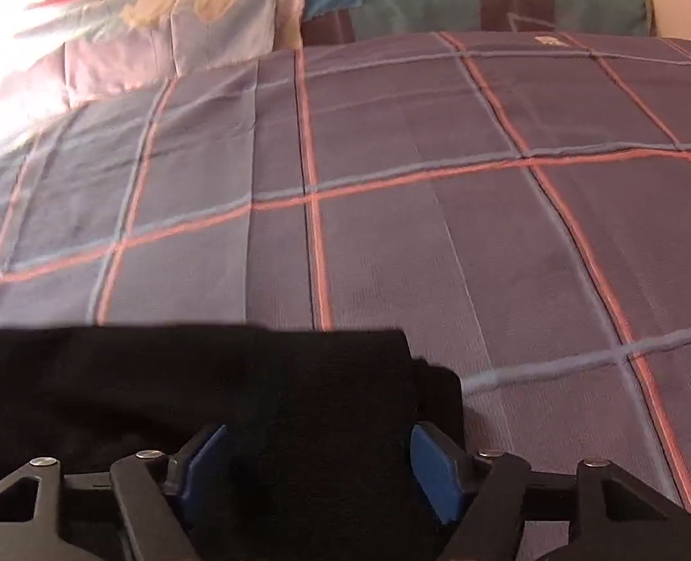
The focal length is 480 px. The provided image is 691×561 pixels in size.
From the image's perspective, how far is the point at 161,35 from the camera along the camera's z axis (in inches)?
31.31

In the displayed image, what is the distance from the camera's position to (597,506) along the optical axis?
69 millimetres

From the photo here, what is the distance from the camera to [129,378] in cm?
17.1

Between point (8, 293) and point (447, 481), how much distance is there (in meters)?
0.363

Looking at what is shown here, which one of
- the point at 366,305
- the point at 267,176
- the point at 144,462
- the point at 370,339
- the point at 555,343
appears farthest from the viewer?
the point at 267,176

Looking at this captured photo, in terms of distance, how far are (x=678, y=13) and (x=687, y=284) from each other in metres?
0.852

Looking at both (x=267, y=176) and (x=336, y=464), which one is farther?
(x=267, y=176)

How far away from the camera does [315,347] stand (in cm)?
17.4

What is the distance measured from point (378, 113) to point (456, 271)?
0.176m

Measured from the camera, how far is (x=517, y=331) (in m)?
0.238

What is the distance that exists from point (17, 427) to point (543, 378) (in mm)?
235

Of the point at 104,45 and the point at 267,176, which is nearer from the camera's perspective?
the point at 267,176

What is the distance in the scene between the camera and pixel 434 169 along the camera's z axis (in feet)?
1.095

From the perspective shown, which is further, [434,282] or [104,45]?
[104,45]

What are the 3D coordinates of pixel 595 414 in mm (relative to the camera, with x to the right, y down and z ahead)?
(119, 61, 202)

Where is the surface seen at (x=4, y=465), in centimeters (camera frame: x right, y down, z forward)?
(-12.7, 6.7, 13.9)

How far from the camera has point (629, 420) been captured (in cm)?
19.7

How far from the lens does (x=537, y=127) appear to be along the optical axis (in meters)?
0.355

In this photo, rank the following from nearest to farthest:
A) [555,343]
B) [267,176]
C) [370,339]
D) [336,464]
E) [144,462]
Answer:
[144,462] < [336,464] < [370,339] < [555,343] < [267,176]

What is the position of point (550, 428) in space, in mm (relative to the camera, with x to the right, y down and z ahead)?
(95, 66, 202)

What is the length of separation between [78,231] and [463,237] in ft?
0.955

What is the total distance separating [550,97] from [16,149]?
56.5 centimetres

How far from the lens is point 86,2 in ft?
2.934
